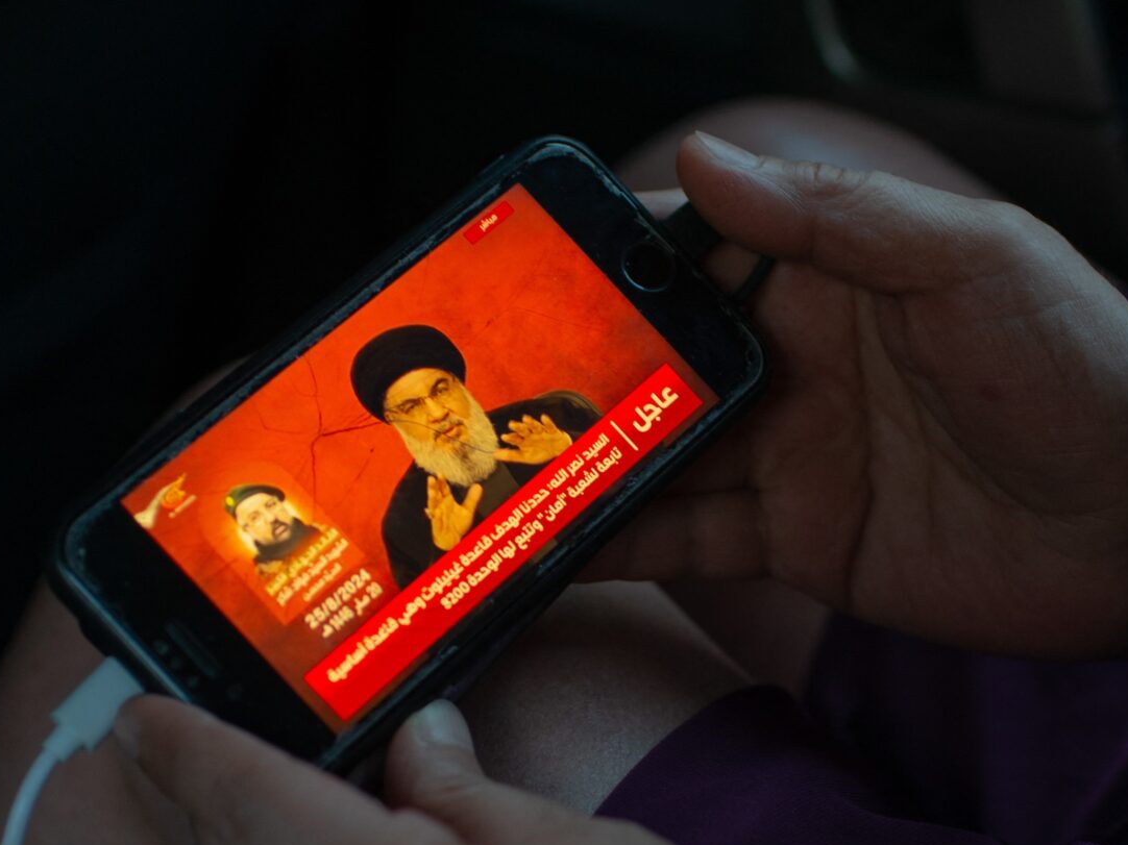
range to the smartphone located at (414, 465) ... 37 centimetres
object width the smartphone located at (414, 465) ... 7 centimetres
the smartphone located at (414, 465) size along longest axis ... 13 centimetres
